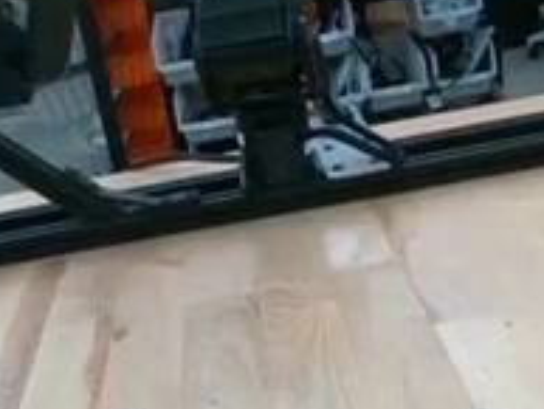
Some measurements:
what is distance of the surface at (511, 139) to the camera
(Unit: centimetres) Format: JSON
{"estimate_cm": 73.5}
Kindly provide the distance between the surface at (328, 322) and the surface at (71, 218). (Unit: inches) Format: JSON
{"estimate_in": 10.9}
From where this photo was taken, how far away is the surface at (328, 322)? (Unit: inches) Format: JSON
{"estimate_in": 20.9}
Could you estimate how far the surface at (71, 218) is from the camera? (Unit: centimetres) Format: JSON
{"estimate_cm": 72.0}
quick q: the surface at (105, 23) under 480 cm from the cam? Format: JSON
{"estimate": true}
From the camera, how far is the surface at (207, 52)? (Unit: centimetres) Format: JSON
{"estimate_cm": 65.1}
